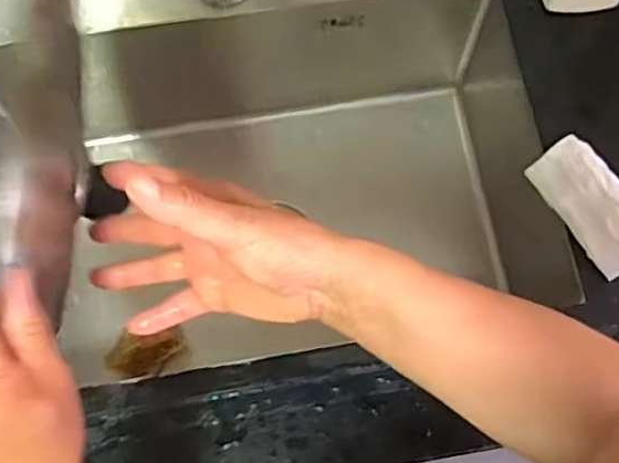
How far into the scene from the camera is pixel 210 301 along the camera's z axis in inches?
15.32

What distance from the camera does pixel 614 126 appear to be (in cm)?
64.0

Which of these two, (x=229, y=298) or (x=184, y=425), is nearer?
(x=229, y=298)

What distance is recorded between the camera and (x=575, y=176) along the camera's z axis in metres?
0.595

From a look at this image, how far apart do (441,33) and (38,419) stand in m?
0.713

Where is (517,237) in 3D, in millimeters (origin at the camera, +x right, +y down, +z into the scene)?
(236, 7, 759)

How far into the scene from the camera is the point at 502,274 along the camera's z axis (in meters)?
0.761

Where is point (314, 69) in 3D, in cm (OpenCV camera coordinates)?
(0.9, -21.3, 93.8)

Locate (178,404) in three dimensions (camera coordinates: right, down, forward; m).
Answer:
(-0.109, 0.147, 0.567)

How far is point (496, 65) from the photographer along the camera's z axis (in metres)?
0.730

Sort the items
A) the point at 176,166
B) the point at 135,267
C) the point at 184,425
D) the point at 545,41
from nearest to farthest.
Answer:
the point at 135,267
the point at 184,425
the point at 545,41
the point at 176,166

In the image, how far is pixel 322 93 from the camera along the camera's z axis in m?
0.953

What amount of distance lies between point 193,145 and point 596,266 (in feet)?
1.523

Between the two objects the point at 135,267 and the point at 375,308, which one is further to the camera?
the point at 135,267

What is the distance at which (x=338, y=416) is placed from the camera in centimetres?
57.0

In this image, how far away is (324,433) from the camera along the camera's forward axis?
56.4cm

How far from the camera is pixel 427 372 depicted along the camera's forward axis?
36.0 cm

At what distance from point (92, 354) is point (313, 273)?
0.445m

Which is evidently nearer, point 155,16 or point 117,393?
point 117,393

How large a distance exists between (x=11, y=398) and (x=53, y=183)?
115 millimetres

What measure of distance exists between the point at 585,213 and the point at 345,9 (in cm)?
44.8

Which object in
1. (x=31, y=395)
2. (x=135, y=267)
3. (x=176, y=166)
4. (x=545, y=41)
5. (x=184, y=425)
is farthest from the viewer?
(x=176, y=166)

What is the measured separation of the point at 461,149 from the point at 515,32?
172 millimetres
